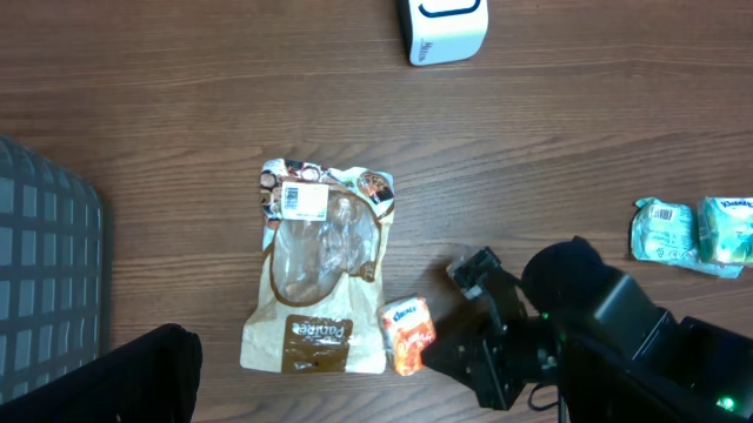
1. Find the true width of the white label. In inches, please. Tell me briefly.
Around 2.0 inches, I'd say.
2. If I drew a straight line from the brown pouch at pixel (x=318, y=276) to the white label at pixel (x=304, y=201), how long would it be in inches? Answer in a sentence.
It comes to 3.3 inches.
